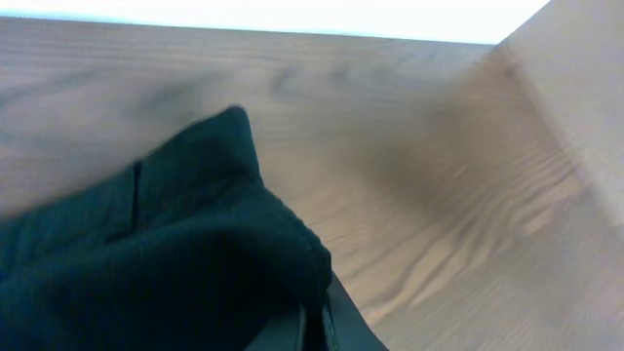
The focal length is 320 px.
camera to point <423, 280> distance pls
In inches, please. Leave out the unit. 12.9
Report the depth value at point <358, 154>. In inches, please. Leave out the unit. 14.1
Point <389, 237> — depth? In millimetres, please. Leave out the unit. 331
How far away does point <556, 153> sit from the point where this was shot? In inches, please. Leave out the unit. 22.2
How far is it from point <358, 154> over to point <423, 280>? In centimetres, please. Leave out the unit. 15.1
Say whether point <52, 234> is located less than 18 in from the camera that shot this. Yes
